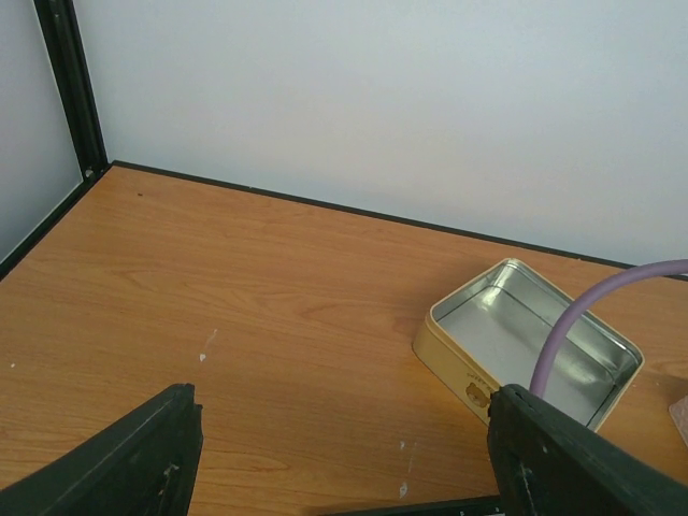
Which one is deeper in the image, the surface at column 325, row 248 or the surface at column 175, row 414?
I think the surface at column 325, row 248.
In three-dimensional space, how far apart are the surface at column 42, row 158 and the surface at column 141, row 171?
About 120mm.
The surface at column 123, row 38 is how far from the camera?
Estimated at 526mm.
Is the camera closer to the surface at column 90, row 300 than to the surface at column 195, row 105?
yes
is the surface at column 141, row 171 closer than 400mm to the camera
no
